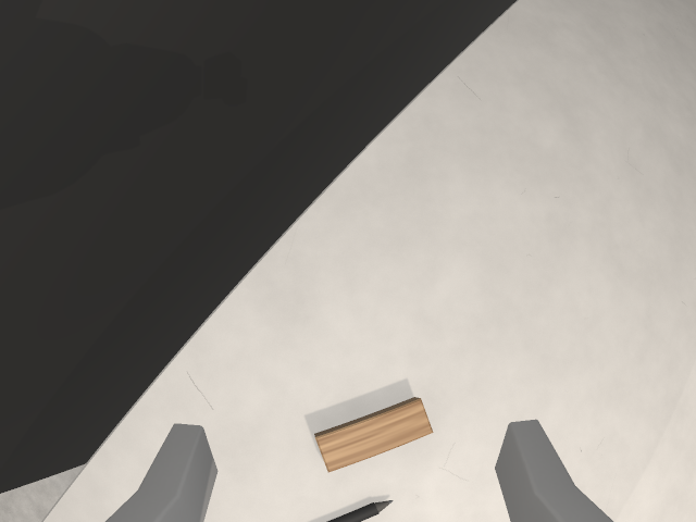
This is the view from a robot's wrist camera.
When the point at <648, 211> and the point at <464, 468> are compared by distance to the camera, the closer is the point at <464, 468>.
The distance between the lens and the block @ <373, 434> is 31 cm.
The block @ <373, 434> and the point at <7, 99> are 33 cm apart.
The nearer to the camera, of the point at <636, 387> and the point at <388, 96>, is the point at <636, 387>.
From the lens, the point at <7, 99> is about 17 cm away.
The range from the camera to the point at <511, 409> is 34 cm.
